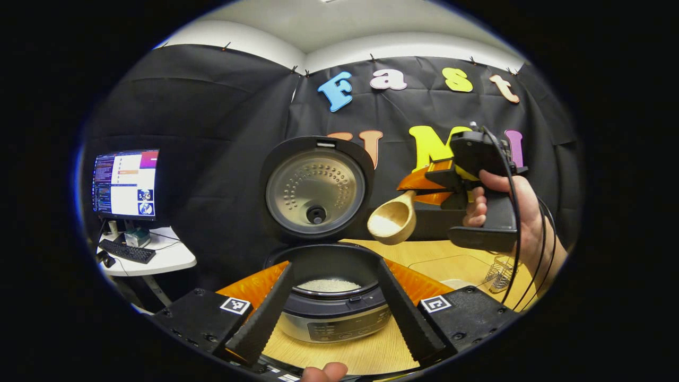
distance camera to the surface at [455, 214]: 63cm.
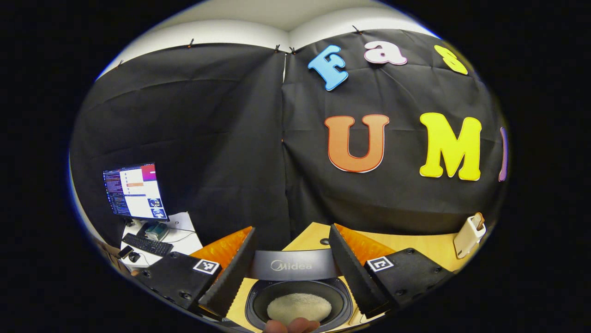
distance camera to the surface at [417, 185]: 42cm.
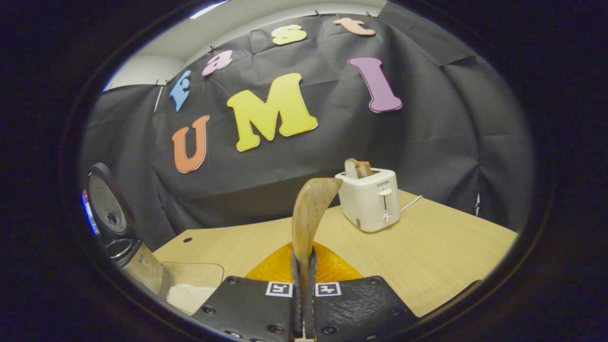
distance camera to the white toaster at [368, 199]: 35cm.
